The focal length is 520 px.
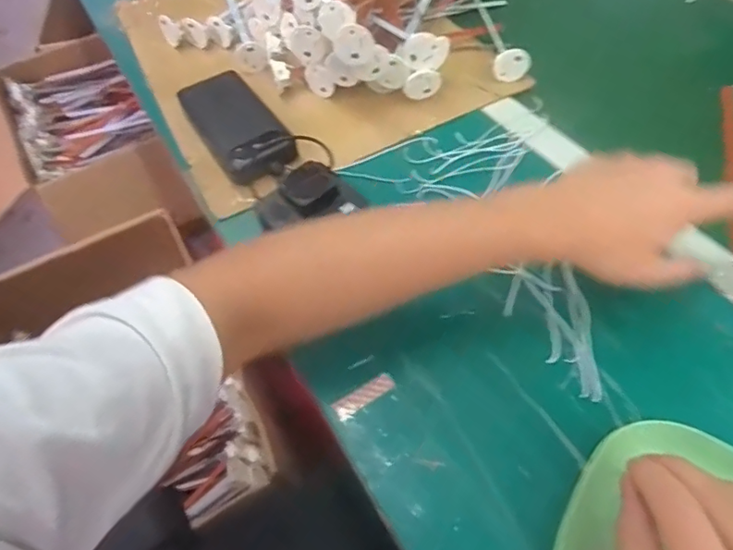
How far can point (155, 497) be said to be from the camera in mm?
503

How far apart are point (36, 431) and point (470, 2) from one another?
0.668m

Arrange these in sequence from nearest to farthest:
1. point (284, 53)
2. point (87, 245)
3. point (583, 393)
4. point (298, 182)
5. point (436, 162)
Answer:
point (583, 393) < point (298, 182) < point (436, 162) < point (284, 53) < point (87, 245)

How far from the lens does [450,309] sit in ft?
1.338

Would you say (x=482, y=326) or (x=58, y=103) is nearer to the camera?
(x=482, y=326)

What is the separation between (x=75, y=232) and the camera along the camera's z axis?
4.119ft

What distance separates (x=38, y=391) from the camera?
0.759 feet

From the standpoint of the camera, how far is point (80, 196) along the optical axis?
48.24 inches

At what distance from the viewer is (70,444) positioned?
0.752ft

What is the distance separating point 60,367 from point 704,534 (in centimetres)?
28.5

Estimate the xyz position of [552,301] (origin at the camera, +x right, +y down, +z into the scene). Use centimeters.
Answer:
(14.4, 1.8, 40.2)

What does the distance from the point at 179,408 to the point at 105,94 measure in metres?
1.413

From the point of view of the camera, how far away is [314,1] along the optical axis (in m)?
0.499

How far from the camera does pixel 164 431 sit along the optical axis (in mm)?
278

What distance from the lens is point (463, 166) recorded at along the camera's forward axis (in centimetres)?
48.9

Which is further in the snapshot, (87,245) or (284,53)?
(87,245)

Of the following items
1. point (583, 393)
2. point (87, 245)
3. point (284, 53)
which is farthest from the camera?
point (87, 245)

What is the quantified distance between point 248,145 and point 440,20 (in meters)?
0.335

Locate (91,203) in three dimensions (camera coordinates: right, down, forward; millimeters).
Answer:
(-666, -180, 1254)

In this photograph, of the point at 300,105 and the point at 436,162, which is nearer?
the point at 436,162

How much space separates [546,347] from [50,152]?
1.263 m

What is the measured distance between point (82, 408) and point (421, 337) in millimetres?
235

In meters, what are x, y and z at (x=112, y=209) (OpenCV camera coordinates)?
(-0.637, -0.172, 1.295)
